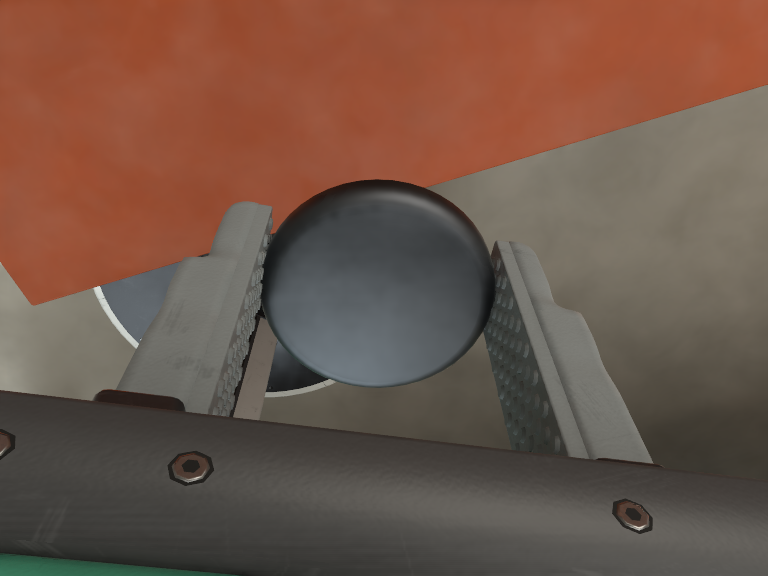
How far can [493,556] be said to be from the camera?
2.64 inches

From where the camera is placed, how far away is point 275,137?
1.173ft

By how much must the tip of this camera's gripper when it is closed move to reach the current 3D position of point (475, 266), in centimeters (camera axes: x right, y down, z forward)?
(2.2, 0.3, -1.8)

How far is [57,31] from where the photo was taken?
1.076 feet

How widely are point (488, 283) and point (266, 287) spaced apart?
0.168 feet

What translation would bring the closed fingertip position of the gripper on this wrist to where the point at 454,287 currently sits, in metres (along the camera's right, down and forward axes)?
(0.017, 0.008, -0.015)

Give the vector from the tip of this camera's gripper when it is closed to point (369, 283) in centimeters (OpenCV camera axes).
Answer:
(-0.2, 0.7, -1.6)

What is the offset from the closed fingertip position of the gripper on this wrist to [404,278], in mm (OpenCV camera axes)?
(6, 6, -17)

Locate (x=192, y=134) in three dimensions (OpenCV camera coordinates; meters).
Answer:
(-0.105, -0.084, 0.356)

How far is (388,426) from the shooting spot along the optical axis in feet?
5.57

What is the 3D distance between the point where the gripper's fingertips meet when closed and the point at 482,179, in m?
1.21

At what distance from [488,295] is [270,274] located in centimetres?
5.1

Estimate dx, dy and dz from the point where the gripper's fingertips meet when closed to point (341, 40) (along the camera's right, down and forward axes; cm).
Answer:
(-2.1, -11.9, 16.7)

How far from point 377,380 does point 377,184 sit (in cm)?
5.2

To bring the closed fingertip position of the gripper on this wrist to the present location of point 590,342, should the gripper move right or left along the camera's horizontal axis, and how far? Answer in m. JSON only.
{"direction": "right", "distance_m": 0.042}

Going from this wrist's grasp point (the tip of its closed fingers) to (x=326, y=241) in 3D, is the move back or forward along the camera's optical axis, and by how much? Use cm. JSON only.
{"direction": "back", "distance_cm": 2.2}

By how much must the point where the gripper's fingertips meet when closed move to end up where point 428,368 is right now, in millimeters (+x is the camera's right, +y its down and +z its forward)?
(12, 28, -3)

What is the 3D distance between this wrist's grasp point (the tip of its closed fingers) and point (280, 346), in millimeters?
1084

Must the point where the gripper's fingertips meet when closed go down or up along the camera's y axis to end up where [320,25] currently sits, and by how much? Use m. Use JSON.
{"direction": "up", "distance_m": 0.125}

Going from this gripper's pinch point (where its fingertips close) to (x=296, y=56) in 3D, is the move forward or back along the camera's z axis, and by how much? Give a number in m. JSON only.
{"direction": "forward", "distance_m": 0.171}
